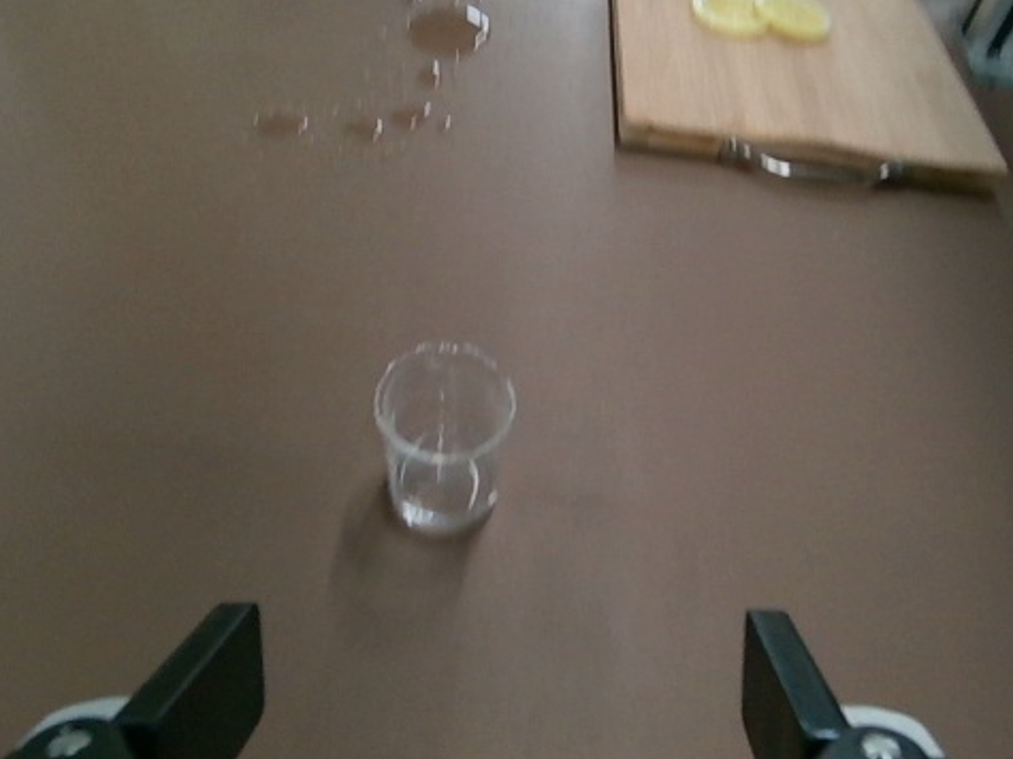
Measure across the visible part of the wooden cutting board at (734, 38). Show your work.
Physical span ≈ 24.4 cm
Endpoints: (610, 22), (955, 68)
Apparent span = √((955 - 610)² + (68 - 22)²) = 348 px
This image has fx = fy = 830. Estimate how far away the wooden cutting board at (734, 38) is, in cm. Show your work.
Depth = focal length · physical span / apparent span = 830 · 24.4 / 348 = 58.2 cm
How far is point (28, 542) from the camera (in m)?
0.292
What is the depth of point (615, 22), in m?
0.565
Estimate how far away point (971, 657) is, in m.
0.308
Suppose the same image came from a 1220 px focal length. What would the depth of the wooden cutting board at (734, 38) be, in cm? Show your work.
Depth = focal length · physical span / apparent span = 1220 · 24.4 / 348 = 85.5 cm
